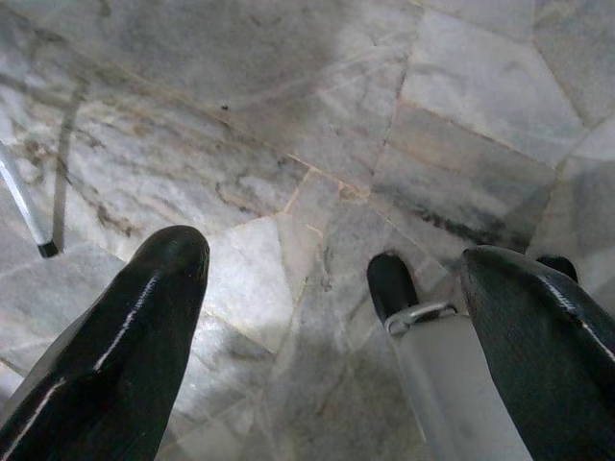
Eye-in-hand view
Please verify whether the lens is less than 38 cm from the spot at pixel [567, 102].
No.
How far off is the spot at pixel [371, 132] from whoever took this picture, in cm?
About 64.2 cm.
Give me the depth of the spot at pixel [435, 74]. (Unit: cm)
About 62.8 cm.
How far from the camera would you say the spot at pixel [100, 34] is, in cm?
About 70.1 cm.
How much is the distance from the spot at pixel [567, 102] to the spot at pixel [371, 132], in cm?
About 30.9 cm.
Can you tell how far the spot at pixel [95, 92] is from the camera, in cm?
About 70.3 cm.
